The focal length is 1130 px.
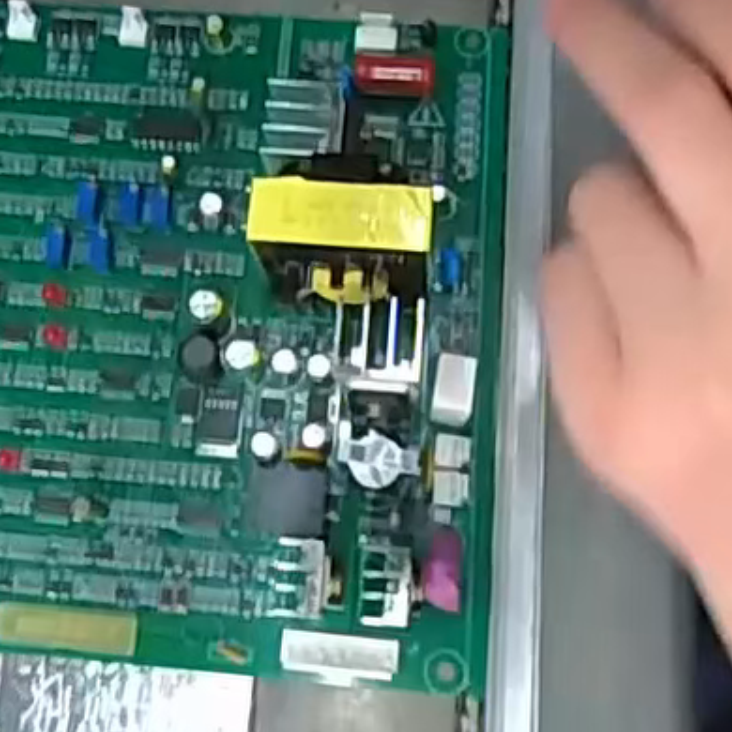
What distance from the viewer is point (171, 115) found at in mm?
319

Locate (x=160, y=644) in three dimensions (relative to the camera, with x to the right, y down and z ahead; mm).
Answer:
(-51, 66, 292)

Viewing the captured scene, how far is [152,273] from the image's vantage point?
1.015 feet

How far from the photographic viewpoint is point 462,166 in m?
0.316

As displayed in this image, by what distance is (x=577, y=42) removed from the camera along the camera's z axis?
20.7 cm

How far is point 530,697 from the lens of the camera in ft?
0.938

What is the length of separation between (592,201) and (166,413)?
0.139m

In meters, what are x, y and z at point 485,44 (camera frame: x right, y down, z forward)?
(0.035, -0.094, 0.322)

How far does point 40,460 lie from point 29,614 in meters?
0.037

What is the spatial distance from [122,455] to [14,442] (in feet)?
0.095

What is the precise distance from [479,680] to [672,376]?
120 mm

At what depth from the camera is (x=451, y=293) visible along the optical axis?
30.7 cm

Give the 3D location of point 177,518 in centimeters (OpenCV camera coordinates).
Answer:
(-4.8, 3.7, 29.7)

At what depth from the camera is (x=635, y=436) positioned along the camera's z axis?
20.7 centimetres

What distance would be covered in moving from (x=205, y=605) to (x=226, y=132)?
126 millimetres

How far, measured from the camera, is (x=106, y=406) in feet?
0.992

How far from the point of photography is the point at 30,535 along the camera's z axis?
0.970ft

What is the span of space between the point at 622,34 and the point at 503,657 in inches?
6.17
